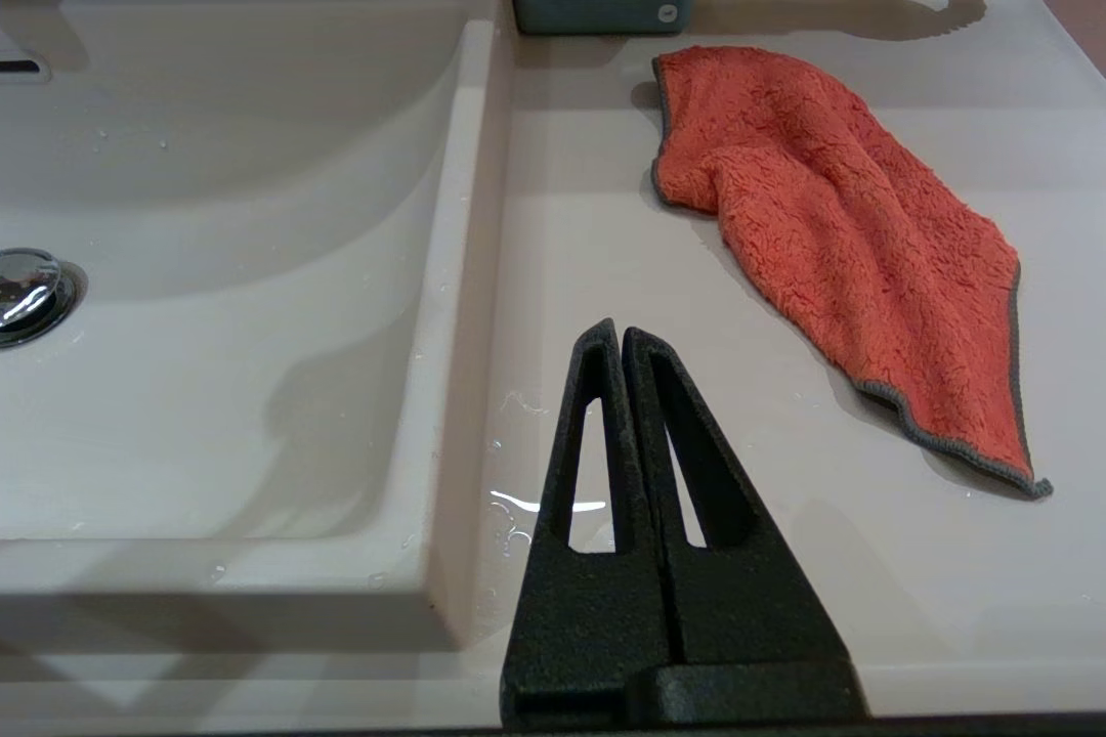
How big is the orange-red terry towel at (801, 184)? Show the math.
Actual size: about 24.7 cm
Opposite edges: (666, 54), (1019, 396)
Apparent size = sqrt((1019 - 666)^2 + (396 - 54)^2) = 492 px
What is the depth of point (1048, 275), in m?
0.30
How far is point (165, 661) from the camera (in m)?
0.23
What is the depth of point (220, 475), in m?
0.30
